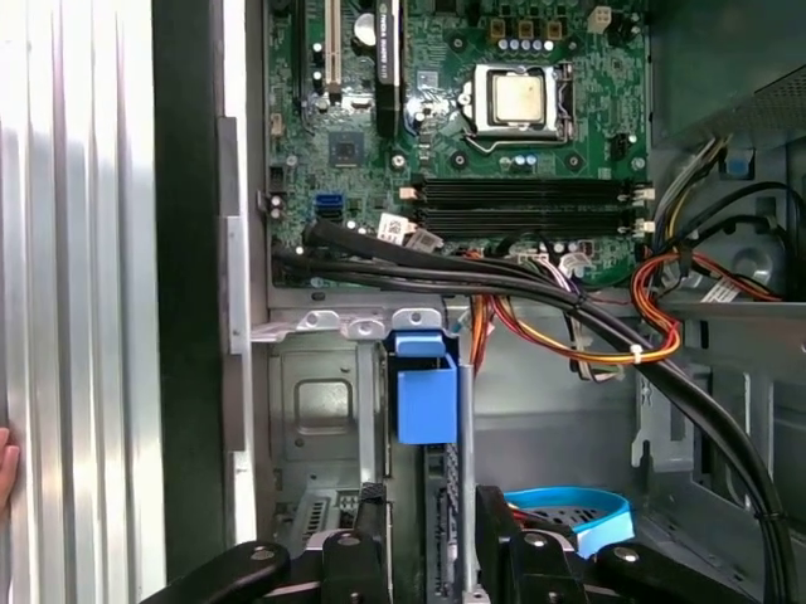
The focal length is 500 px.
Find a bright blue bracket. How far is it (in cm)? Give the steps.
Location: (426, 390)
Edges: (425, 331), (429, 443)
Size in pixels = √((429 - 425)² + (443 - 331)²) = 112 px
True size ≈ 3.9 cm
Depth = focal length · true size / size in pixels = 500 · 3.9 / 112 = 17.4 cm
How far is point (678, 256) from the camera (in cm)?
28.9
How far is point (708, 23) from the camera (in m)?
0.277
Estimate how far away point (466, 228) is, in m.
0.309
